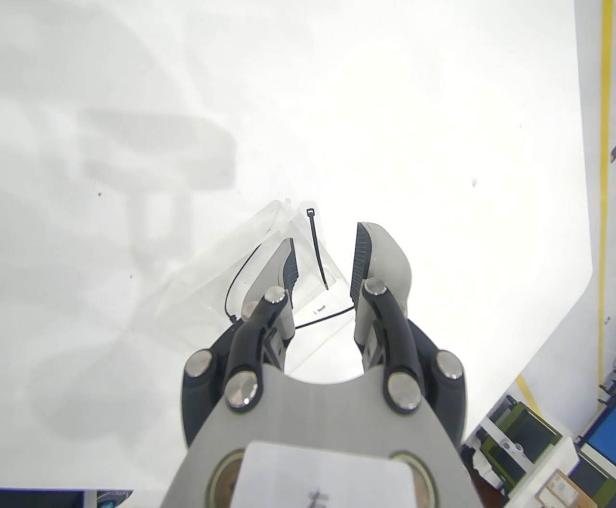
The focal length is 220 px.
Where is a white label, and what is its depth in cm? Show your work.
Position in the image: (276, 475)
Opposite edges: (239, 474), (412, 474)
Size in pixels = 412 - 239 = 173 px
True size: about 3.7 cm
Depth = focal length * true size / size in pixels = 220 * 3.7 / 173 = 4.7 cm
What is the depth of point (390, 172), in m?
0.198
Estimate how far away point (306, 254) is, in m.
0.185
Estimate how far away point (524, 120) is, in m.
0.249
